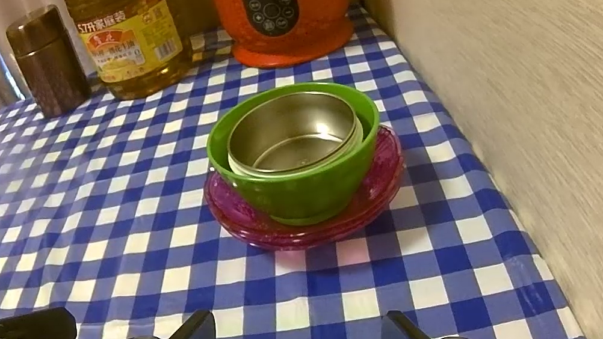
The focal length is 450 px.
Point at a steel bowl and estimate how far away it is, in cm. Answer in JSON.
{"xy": [290, 133], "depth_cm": 42.9}
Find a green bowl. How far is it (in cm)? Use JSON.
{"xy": [310, 196], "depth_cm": 34.7}
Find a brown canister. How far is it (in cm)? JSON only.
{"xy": [46, 58], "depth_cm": 67.5}
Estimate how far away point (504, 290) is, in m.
0.32
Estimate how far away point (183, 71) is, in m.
0.72
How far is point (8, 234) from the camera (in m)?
0.52
